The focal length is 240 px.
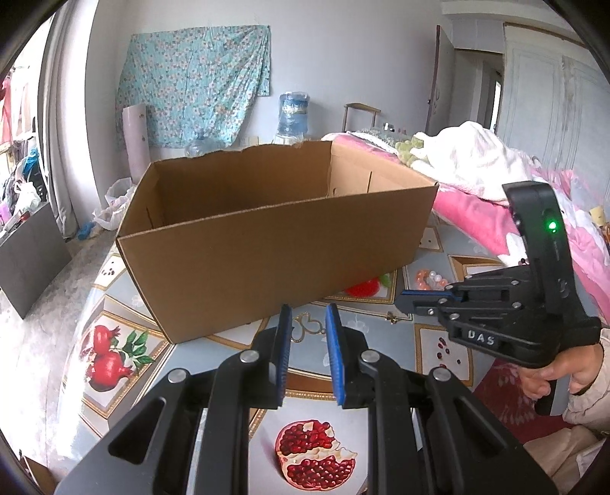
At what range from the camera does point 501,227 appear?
34.2cm

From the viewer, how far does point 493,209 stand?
42.6 centimetres

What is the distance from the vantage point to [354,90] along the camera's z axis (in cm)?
179.5

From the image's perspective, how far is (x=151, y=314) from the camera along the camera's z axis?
149 mm

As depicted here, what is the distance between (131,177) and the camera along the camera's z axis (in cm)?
143.4

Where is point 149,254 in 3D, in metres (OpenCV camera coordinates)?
(-0.095, -0.002, 0.122)

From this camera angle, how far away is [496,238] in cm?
32.7

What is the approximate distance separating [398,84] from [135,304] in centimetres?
264.8

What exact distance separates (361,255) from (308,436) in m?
0.165

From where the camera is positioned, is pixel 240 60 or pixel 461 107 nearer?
pixel 240 60

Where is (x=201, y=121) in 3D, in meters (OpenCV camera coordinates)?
(-0.874, -1.150, 1.614)

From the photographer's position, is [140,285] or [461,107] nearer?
[140,285]

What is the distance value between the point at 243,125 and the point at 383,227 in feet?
6.685

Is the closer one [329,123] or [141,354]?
[141,354]

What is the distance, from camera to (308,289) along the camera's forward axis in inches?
8.44

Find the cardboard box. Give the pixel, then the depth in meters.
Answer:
[275, 244], 0.164 meters

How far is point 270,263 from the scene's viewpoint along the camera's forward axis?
17.3 cm

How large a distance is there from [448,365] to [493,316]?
86 mm
